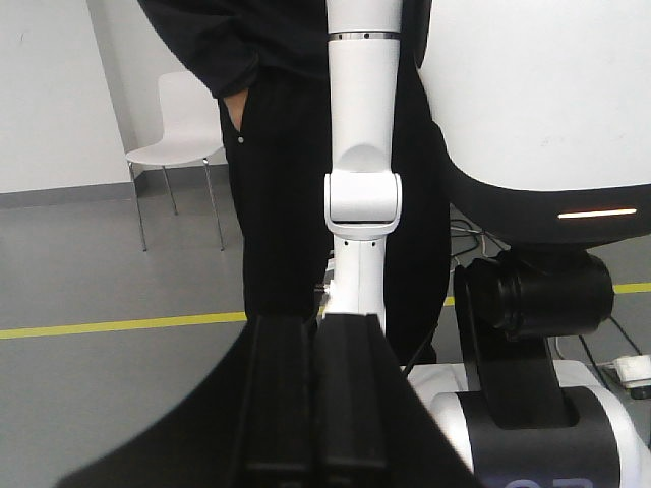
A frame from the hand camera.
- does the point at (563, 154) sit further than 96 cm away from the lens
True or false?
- False.
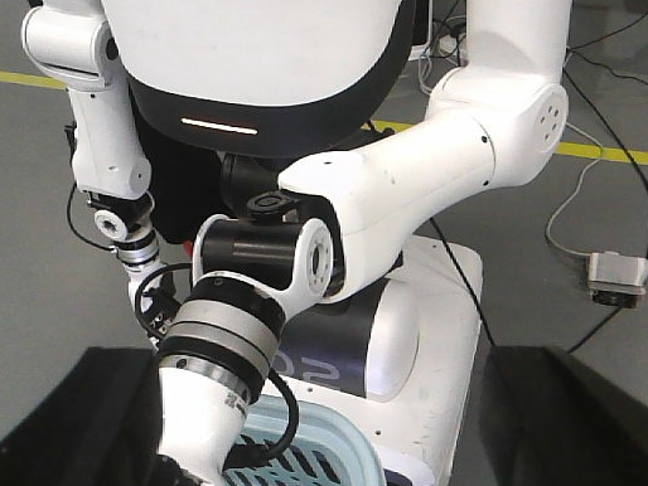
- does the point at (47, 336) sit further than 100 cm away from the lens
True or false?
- True.
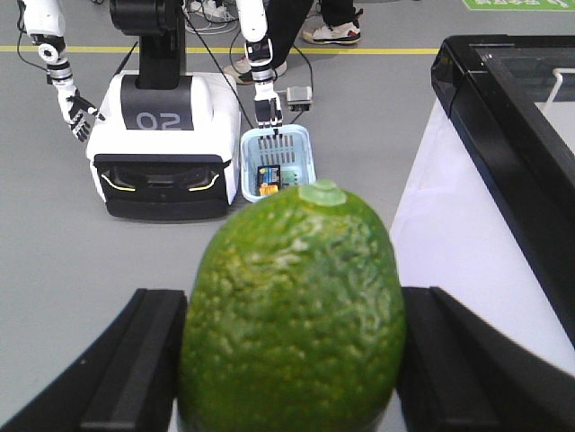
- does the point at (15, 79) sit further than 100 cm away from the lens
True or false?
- True.
